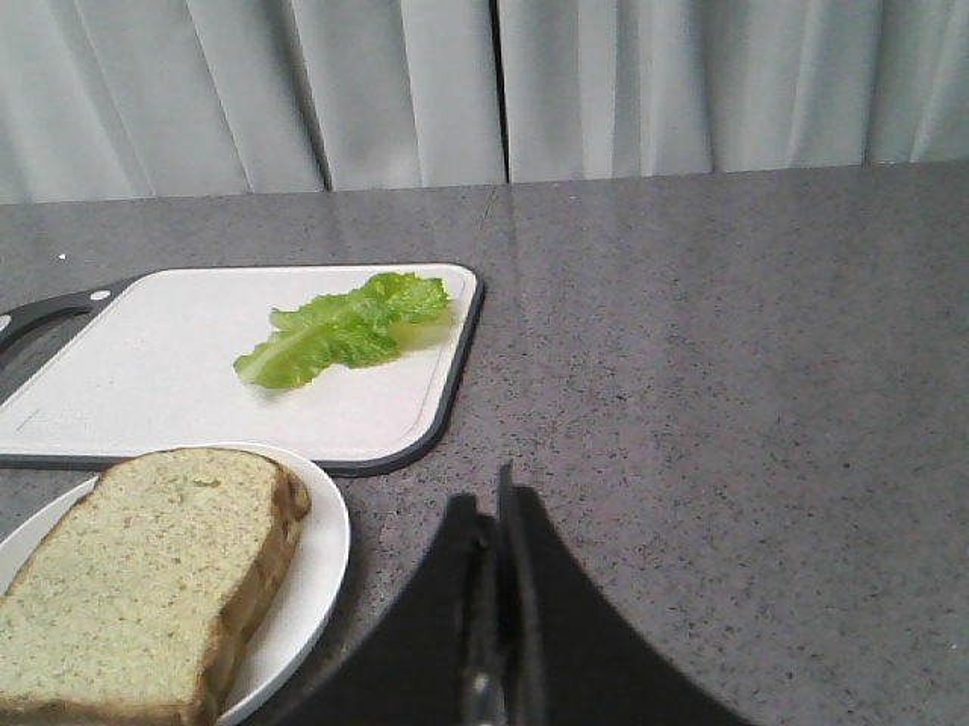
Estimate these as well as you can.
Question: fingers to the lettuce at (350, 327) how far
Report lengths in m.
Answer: The lettuce at (350, 327) is 0.41m away.

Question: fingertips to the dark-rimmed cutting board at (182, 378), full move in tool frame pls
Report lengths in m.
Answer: It's 0.21m to the left, 0.13m down and 0.37m forward.

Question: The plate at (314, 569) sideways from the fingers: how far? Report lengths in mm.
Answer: It comes to 82mm to the left.

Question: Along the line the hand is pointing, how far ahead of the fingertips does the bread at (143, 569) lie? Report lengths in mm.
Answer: 173mm in the pointing direction.

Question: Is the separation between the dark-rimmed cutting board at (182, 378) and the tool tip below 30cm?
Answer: Nope

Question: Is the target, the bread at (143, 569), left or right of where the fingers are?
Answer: Left for the bread at (143, 569).

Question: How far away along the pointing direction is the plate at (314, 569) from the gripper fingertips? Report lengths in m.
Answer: Around 0.19m to go.

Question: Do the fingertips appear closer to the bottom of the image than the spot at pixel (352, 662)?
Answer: Nope.

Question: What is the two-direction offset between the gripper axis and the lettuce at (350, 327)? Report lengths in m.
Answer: The sideways and vertical offset from the gripper's axis to the lettuce at (350, 327) is 0.10m to the left and 0.10m down.

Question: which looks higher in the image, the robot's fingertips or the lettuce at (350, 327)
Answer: In the image, the lettuce at (350, 327) appears higher than the robot's fingertips.

